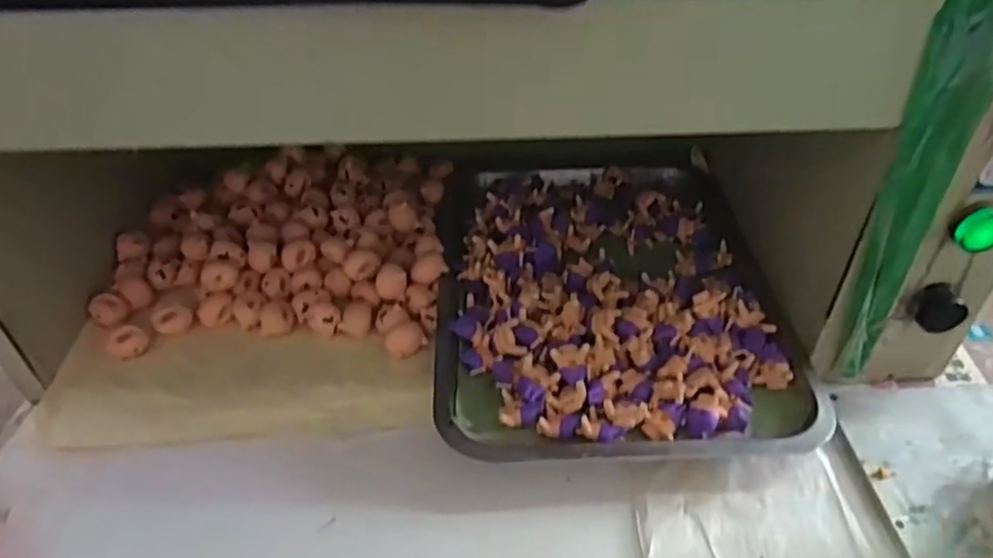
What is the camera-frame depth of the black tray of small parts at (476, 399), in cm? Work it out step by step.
Opposite edges: (432, 404), (834, 404)
Actual size across the line of sight ≈ 32.9 cm
Apparent size = 834 - 432 = 402 px
Focal length ≈ 670 px
Depth = focal length · actual size / apparent size = 670 · 32.9 / 402 = 54.8 cm
